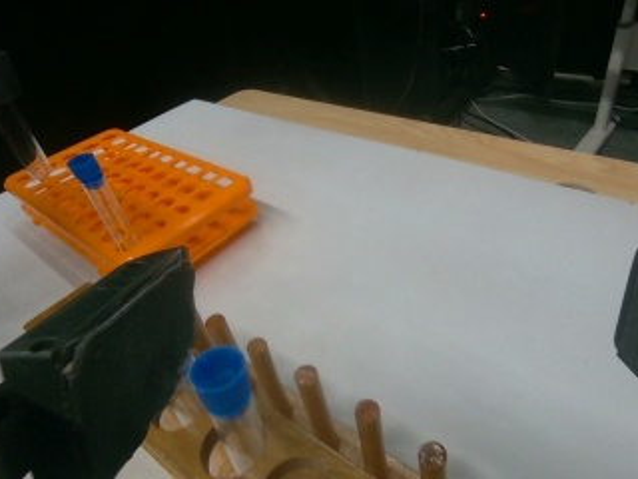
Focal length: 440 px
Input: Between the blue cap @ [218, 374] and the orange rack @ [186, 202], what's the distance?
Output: Roughly 25.2 cm in a straight line.
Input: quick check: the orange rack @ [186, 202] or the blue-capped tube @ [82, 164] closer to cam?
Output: The blue-capped tube sits closer.
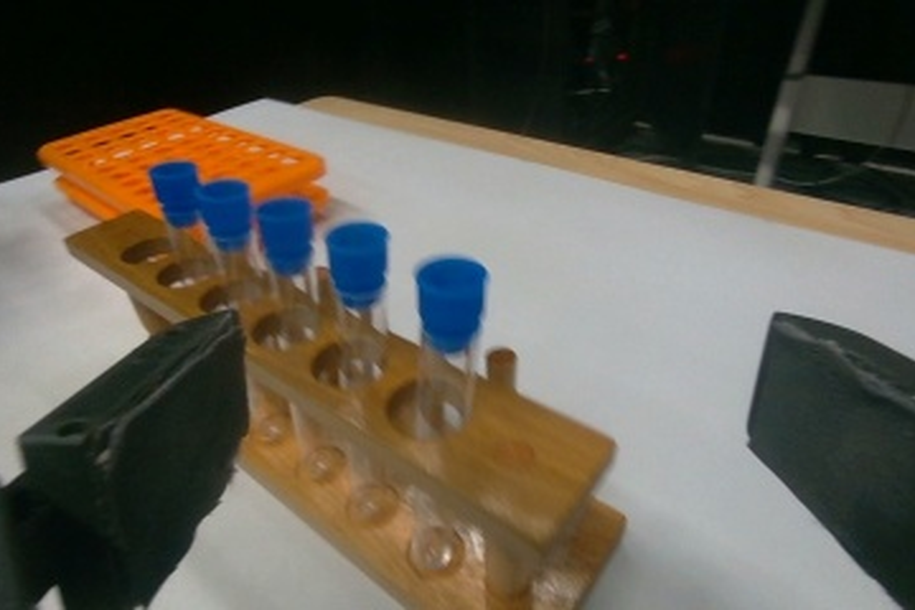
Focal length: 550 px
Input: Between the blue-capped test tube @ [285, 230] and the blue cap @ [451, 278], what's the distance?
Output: Roughly 5.4 cm in a straight line.
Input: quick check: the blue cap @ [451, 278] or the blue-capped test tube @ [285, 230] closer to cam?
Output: The blue cap sits closer.
